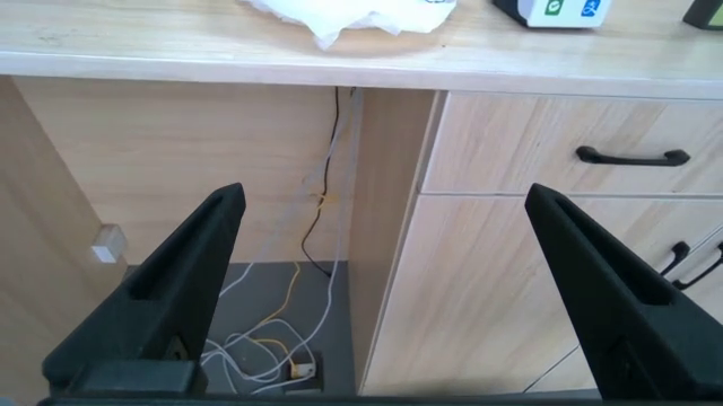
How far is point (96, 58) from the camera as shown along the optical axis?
28.9 centimetres

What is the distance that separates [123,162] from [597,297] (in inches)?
44.64

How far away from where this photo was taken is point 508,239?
50.6 centimetres

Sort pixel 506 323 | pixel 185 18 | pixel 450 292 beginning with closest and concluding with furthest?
pixel 185 18
pixel 450 292
pixel 506 323

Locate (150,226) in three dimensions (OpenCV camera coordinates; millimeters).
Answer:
(-664, 46, 1169)

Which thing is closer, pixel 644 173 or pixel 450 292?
pixel 644 173

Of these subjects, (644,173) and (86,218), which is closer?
(644,173)

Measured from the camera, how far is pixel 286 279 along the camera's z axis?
1.290 m

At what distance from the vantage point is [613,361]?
0.087 metres

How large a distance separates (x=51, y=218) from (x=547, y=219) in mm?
1150

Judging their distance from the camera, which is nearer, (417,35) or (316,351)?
(417,35)

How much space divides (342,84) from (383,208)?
31.7 cm

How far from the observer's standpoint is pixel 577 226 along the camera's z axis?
11.1 cm

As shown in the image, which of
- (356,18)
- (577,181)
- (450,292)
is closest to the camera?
(356,18)

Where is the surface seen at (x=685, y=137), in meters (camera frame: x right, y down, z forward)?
(0.345, -0.080, 0.397)

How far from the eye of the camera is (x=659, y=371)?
0.242 feet

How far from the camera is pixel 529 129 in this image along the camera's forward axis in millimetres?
368

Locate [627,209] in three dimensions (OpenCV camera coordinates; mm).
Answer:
(344, -3, 482)

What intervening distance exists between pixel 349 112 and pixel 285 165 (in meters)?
0.243

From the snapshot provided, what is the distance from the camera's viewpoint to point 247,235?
123.1cm

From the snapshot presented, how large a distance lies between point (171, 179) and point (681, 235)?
1.117 metres

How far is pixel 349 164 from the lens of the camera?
3.391ft
